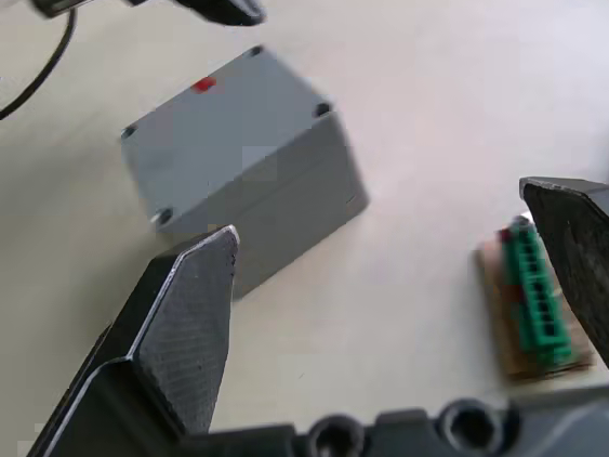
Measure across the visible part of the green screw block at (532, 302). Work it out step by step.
Physical size ~ 5.1 cm
Edges: (510, 225), (552, 367)
Size in the image = sqrt((552 - 510)**2 + (367 - 225)**2) = 148 px
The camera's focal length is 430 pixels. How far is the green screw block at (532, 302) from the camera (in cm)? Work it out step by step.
Depth = focal length * physical size / size in the image = 430 * 5.1 / 148 = 14.8 cm
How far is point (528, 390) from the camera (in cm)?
15.1
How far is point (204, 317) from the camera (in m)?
0.081
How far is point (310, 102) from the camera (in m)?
0.167
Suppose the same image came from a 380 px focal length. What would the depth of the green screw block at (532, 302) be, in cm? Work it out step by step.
Depth = focal length * physical size / size in the image = 380 * 5.1 / 148 = 13.1 cm
